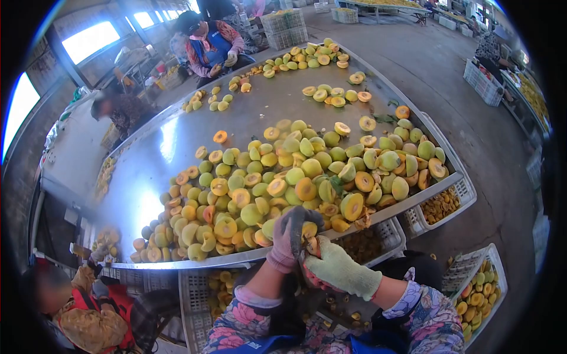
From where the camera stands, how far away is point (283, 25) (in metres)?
1.781

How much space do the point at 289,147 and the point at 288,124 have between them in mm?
159

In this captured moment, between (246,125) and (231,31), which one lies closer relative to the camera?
(246,125)

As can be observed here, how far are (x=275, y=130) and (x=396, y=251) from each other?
1.946ft

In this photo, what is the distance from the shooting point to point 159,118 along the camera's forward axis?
1059 millimetres

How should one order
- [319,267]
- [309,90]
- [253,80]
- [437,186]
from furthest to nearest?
[253,80]
[309,90]
[437,186]
[319,267]

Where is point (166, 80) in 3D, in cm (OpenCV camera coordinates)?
(-202.3, -171.5, 245.0)

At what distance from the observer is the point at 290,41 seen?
2.028m

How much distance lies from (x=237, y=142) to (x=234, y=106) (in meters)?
0.267

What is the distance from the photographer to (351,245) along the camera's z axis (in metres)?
0.699

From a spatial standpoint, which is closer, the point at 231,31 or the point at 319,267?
the point at 319,267

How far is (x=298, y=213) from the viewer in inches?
11.55

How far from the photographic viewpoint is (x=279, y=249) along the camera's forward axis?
0.302 m

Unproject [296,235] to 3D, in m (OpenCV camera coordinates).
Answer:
(0.028, 0.099, 0.287)

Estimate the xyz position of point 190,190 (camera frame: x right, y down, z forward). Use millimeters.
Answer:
(-332, 56, 615)

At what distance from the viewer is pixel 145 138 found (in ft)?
3.617

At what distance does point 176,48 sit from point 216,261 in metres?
3.166

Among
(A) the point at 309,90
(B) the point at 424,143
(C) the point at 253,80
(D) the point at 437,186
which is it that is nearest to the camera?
(D) the point at 437,186

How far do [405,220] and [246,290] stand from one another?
67.4cm

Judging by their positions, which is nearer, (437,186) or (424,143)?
(437,186)

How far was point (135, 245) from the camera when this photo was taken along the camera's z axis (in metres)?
0.535

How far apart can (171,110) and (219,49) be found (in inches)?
23.02

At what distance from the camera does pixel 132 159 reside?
1.022 metres
